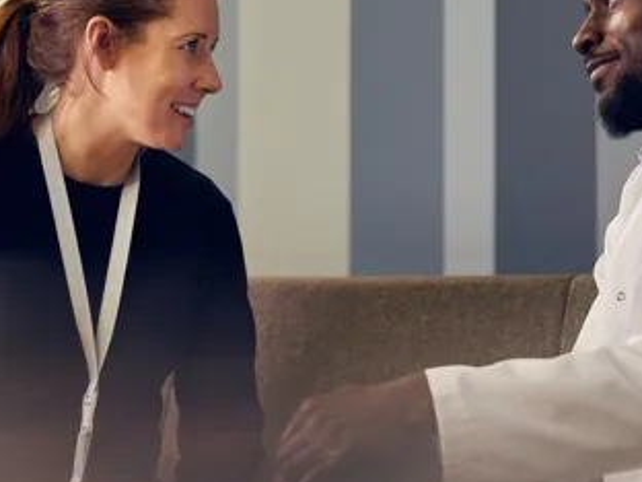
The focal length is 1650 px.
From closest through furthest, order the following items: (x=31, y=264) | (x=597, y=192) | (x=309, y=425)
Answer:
(x=309, y=425) < (x=31, y=264) < (x=597, y=192)

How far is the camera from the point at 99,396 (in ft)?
6.57

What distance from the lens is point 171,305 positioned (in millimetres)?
2088

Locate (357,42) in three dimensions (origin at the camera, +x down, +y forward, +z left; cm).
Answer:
(-40, 332, -7)

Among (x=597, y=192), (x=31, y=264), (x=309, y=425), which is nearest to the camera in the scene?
(x=309, y=425)

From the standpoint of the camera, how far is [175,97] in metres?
2.05

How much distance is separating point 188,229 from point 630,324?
581mm

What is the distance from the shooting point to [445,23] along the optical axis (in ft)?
10.6

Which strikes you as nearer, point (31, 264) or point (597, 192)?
point (31, 264)

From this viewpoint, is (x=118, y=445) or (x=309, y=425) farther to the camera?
(x=118, y=445)

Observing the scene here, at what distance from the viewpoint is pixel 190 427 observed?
2.10 metres

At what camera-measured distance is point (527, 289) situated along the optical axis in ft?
7.68

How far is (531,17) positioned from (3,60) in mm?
1379

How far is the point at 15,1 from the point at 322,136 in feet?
4.29

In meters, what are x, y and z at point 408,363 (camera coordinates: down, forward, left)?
(0.18, 2.39, -0.13)

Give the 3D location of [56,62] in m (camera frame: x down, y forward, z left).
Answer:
(-0.22, 2.06, 0.32)

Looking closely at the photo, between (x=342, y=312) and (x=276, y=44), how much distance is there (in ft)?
3.50

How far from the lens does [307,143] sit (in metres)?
3.34

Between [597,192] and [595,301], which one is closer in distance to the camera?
[595,301]

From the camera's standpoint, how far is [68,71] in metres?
2.06

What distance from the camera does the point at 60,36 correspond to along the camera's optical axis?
2061mm

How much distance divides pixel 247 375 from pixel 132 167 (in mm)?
309

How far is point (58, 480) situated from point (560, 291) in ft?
2.53
